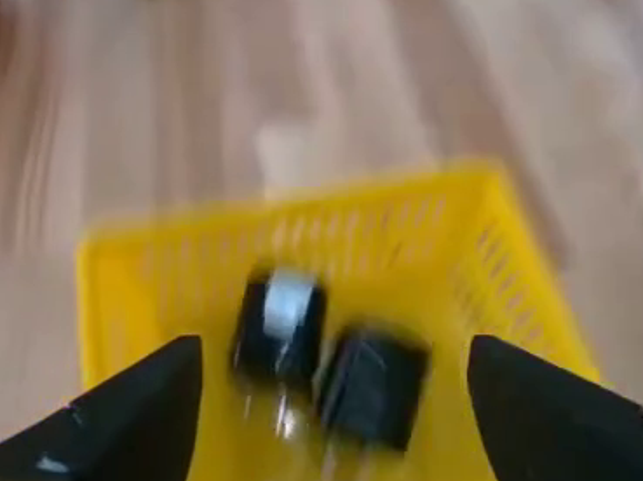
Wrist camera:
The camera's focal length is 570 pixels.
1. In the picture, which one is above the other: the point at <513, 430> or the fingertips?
the fingertips
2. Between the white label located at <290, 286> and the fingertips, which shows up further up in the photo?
the white label located at <290, 286>
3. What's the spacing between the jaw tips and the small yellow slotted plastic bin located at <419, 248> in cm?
14.0
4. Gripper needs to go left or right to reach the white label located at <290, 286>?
left
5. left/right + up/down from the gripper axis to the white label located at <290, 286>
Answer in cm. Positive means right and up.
[-1.3, -2.6]
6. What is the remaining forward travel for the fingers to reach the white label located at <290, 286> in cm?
10.7
